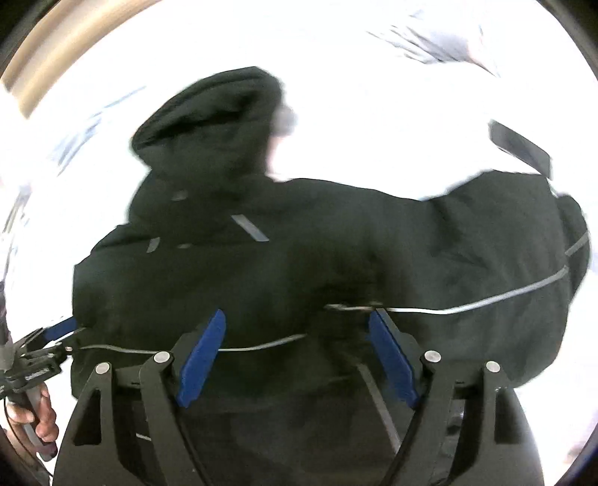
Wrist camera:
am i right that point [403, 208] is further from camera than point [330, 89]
No
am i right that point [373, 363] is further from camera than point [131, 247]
No
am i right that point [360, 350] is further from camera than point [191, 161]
No
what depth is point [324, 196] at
10.2in
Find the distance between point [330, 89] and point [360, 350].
17.1in
